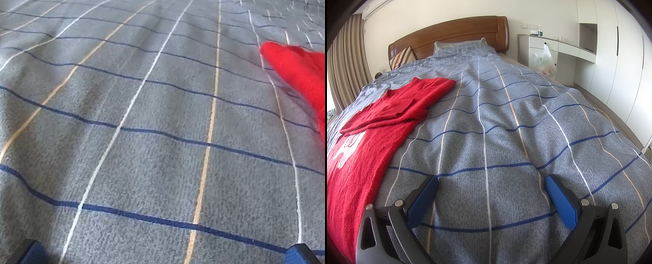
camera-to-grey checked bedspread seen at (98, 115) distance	15.8 cm
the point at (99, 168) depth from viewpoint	12.5 cm
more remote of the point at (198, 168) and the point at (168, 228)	The point at (198, 168)
